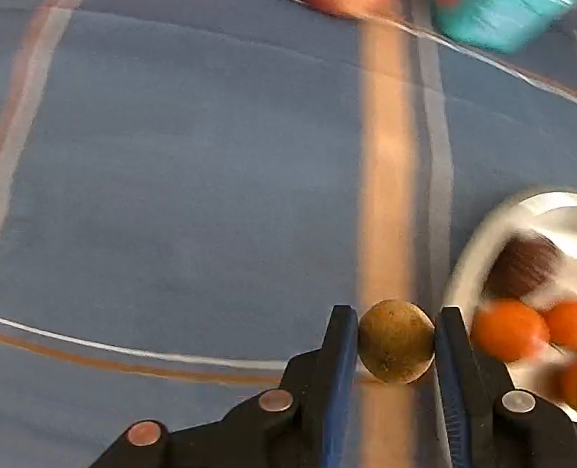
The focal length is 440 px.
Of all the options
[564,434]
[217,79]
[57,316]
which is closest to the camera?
[564,434]

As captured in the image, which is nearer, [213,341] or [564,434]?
[564,434]

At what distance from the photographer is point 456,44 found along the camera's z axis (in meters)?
0.279

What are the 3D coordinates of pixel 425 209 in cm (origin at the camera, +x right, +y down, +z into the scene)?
(7.5, -1.3, 22.9)

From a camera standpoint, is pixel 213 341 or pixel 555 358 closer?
pixel 213 341

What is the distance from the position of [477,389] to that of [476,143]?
0.211m

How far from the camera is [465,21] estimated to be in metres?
0.263

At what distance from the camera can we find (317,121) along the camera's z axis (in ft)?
0.745

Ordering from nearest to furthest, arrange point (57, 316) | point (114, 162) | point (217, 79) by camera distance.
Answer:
point (57, 316) < point (114, 162) < point (217, 79)

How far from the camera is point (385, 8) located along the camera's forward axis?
27.2 cm

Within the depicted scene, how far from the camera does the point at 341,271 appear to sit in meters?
0.211

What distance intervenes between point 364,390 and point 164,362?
94 millimetres

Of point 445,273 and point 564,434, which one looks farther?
point 445,273

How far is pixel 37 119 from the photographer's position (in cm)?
19.4

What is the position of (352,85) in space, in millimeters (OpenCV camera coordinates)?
(35, -86, 240)

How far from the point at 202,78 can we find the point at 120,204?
0.260 feet

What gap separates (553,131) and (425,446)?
9.66 inches

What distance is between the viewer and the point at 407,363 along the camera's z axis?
0.386 ft

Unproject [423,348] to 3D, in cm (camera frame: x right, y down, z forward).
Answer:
(3.7, 3.3, 11.7)

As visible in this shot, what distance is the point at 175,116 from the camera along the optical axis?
21.1 centimetres

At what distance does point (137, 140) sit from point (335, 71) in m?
0.119

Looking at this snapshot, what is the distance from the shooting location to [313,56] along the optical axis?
0.787ft

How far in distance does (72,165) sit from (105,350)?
0.285 feet
